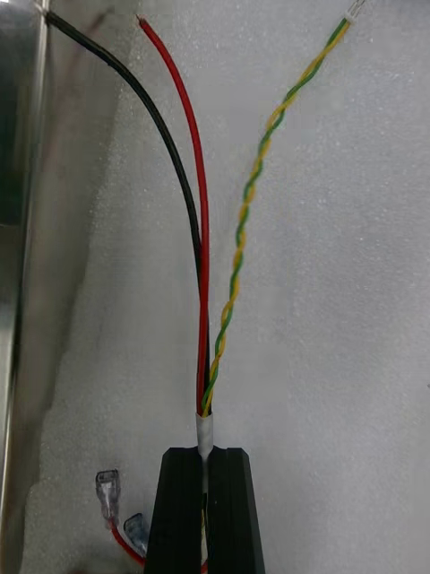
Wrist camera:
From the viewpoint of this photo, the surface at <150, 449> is 12.1 centimeters away.
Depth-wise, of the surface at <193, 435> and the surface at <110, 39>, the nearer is the surface at <110, 39>.
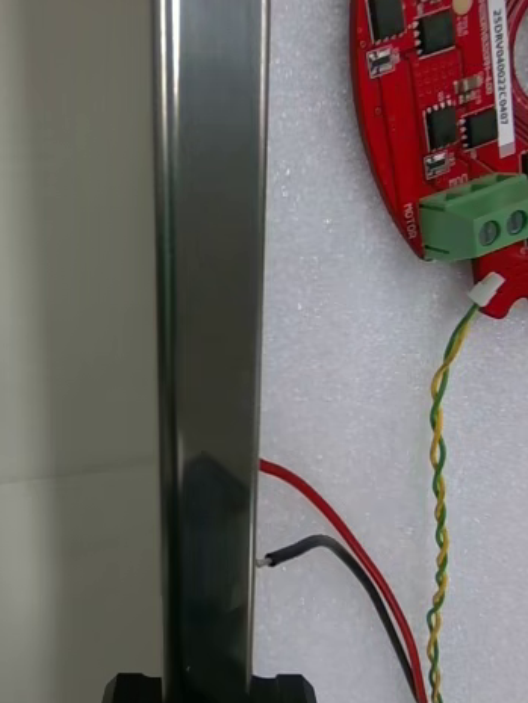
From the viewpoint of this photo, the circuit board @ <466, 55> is 13.2 centimeters away.
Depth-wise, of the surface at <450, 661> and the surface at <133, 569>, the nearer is the surface at <133, 569>.
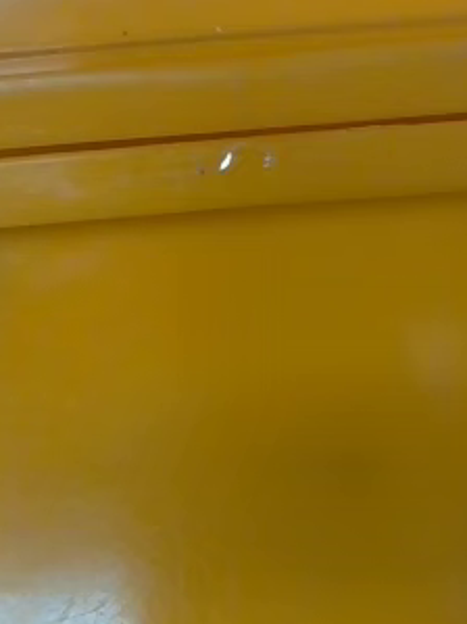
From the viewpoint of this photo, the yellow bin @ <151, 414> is 26.4 centimeters away.
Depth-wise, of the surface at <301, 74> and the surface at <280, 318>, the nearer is the surface at <301, 74>.
